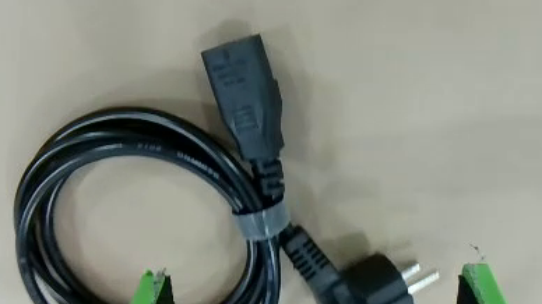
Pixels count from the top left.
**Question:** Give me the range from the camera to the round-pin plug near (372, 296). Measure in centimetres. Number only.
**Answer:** 20.1

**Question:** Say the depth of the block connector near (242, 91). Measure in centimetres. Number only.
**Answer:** 18.0

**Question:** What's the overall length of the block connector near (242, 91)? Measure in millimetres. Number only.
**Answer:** 60

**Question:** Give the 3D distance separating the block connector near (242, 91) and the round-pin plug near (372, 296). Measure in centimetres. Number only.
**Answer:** 9.8

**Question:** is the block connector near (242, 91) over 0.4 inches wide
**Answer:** yes

